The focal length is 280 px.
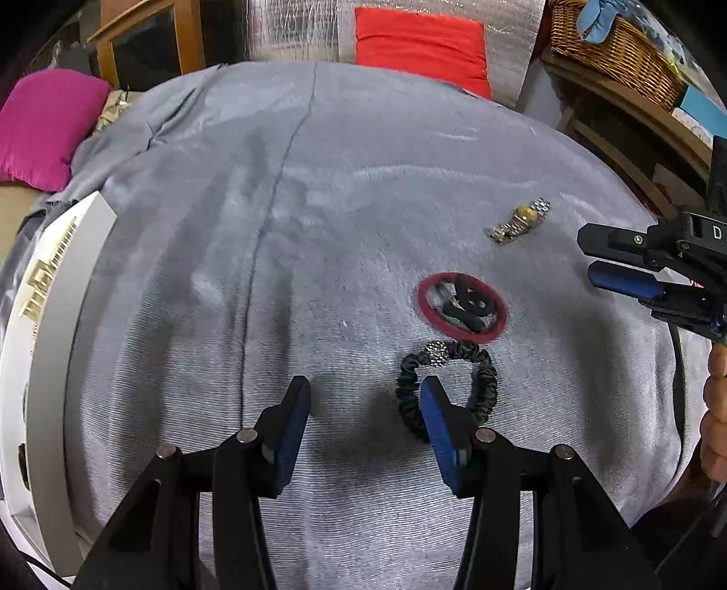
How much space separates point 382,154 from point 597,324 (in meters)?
0.266

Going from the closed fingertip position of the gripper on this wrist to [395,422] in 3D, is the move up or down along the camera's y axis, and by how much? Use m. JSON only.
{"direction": "down", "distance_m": 0.020}

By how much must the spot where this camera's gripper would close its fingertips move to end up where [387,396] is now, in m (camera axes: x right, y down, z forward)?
(0.013, 0.008, 0.004)

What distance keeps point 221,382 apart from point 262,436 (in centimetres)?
7.1

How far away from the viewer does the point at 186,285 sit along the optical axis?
0.158 meters

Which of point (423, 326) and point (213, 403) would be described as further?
point (423, 326)

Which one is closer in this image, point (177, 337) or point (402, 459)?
point (402, 459)

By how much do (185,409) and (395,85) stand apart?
677 millimetres

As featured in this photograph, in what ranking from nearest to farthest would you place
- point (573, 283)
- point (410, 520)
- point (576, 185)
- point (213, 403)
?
point (410, 520)
point (213, 403)
point (573, 283)
point (576, 185)

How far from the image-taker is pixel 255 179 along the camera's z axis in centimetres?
22.7

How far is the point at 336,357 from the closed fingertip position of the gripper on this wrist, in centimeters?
2.2

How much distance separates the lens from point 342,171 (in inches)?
9.79

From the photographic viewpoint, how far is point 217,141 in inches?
11.44

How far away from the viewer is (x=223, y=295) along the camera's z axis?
0.156 metres

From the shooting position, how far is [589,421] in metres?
0.125

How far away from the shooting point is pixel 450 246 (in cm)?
19.2

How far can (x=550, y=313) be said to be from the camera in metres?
0.164

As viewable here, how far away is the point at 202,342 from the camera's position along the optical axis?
0.141 metres

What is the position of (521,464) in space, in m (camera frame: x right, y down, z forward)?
(0.049, 0.048, 0.067)

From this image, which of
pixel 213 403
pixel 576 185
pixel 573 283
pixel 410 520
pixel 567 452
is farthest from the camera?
pixel 576 185

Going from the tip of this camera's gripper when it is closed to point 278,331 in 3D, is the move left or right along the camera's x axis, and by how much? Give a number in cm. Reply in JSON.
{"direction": "left", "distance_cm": 4.6}

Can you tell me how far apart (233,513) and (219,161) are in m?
0.320

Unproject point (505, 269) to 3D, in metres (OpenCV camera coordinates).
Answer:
(0.104, -0.031, 0.183)

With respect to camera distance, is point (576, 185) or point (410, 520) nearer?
point (410, 520)

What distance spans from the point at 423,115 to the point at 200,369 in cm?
46.6

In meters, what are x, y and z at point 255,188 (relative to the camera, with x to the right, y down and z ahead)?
(-0.096, -0.110, 0.220)
